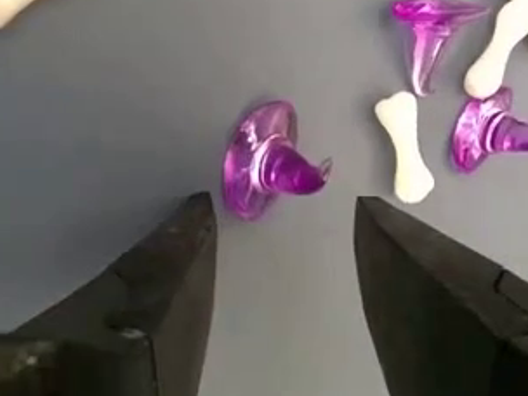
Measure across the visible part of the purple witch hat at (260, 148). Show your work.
Physical span: about 1.8 cm
Opposite edges: (246, 114), (280, 194)
Apparent span = sqrt((280 - 246)^2 + (194 - 114)^2) = 87 px
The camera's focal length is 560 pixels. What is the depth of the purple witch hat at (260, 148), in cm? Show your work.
Distance from the camera = focal length * physical span / apparent span = 560 * 1.8 / 87 = 11.6 cm
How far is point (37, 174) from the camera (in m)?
0.095
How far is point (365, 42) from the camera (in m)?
0.121
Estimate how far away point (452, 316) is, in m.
0.066
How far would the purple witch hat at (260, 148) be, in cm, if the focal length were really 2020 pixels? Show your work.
Distance from the camera = focal length * physical span / apparent span = 2020 * 1.8 / 87 = 41.8 cm
